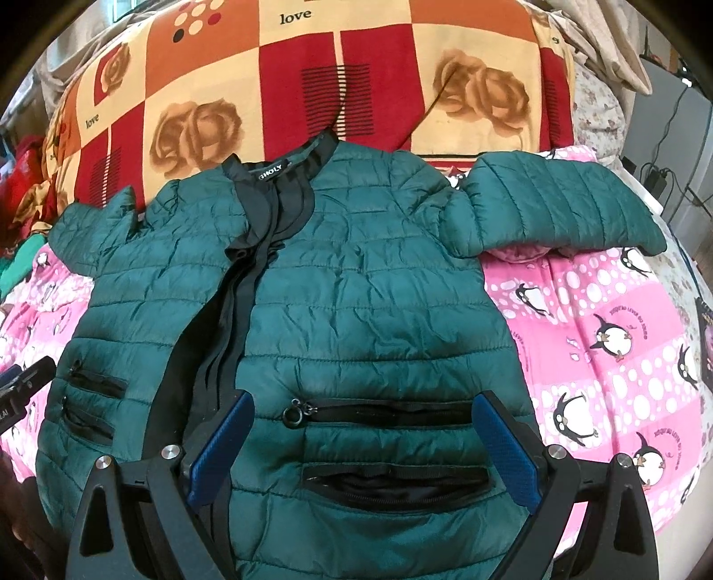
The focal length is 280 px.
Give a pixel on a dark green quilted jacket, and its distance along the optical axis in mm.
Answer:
(357, 286), 228 mm

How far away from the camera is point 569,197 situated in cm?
23.4

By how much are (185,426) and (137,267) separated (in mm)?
209

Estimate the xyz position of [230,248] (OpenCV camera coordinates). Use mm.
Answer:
(-128, -67, 247)

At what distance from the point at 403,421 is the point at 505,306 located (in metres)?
0.177

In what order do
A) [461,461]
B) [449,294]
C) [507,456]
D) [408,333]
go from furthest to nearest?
[449,294]
[408,333]
[461,461]
[507,456]

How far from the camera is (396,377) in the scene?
0.172m

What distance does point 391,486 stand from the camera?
13.2 centimetres

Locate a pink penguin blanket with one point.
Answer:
(602,321)

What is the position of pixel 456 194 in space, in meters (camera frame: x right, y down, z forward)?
(0.108, -0.135, 0.272)

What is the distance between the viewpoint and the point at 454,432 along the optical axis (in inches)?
5.91

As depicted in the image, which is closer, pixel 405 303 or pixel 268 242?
pixel 405 303

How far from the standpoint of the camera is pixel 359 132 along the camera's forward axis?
13.93 inches

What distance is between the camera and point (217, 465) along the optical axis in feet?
0.227

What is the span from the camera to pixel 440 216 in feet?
0.864

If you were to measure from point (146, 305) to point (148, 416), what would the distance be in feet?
0.399

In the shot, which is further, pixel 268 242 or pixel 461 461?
pixel 268 242

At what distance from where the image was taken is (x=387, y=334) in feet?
0.634

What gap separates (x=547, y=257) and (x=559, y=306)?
74 mm
